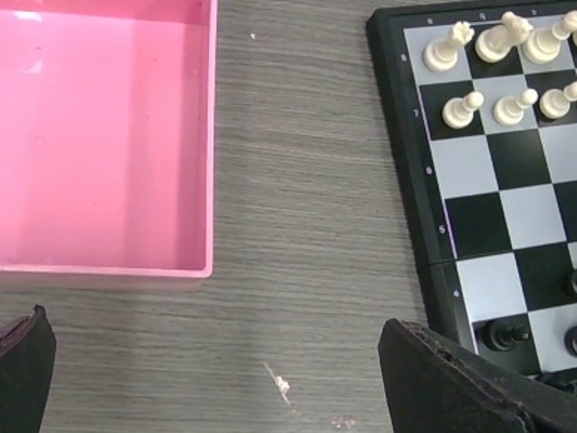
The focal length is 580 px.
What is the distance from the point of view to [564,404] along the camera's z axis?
9.0 cm

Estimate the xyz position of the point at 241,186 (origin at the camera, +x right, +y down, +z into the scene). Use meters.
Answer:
(-0.025, -0.016, 0.305)

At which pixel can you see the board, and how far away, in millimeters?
[528, 217], 317 millimeters

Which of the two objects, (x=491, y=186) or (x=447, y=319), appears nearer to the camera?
(x=447, y=319)

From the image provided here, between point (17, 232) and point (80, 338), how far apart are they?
0.061 m

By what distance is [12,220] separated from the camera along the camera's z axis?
0.902ft

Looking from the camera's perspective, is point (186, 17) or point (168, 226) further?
point (186, 17)

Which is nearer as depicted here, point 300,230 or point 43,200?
point 43,200

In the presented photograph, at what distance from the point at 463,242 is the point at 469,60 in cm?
10.1

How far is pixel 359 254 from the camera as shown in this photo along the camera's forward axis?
0.310m

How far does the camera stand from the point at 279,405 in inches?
11.13

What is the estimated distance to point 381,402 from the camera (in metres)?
0.294

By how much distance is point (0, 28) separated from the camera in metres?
0.295

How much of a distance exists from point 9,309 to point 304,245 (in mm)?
150

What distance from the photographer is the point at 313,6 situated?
0.338 m

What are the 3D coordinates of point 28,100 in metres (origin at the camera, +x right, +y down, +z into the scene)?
(-0.132, -0.060, 0.290)

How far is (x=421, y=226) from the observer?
30.4cm

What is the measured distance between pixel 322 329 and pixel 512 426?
0.698 feet

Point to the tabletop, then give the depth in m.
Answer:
(276, 291), 0.296 m
